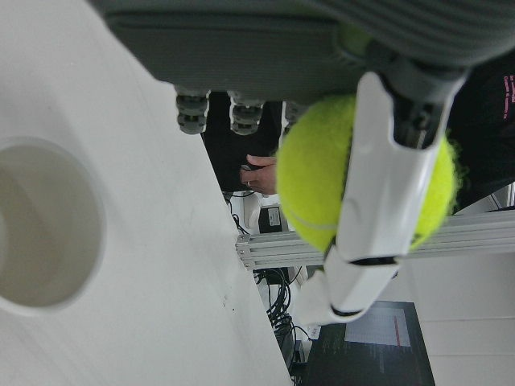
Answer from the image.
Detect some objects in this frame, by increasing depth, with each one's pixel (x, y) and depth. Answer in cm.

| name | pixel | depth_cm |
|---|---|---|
| white cup | [52, 216] | 24.7 |
| black computer monitor | [385, 346] | 107.3 |

